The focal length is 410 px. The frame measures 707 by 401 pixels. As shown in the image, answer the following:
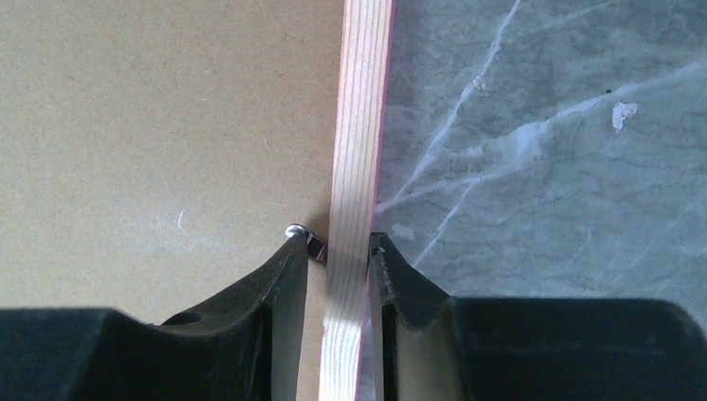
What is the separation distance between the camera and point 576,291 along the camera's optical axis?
15.6 cm

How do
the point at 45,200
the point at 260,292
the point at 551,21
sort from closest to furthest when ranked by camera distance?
the point at 260,292 → the point at 551,21 → the point at 45,200

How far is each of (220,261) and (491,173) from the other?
11.5 centimetres

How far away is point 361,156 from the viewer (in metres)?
0.15

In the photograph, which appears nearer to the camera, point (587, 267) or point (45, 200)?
point (587, 267)

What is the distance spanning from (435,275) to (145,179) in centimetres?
12.4

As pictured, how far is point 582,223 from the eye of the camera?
5.88 inches

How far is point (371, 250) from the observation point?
12.6 centimetres

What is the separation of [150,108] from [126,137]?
1.6 centimetres

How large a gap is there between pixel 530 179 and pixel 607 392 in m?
0.13

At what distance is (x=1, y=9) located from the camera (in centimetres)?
15.5

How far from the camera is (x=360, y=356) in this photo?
16.8cm

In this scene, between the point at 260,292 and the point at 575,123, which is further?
the point at 575,123

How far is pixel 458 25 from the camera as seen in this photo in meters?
0.14

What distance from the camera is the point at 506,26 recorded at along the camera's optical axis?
0.444 ft

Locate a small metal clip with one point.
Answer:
[303,232]

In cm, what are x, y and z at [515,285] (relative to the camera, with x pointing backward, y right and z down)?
(-15.9, 6.3, 3.3)

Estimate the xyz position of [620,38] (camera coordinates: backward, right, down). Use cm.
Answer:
(-13.2, 8.8, -5.3)
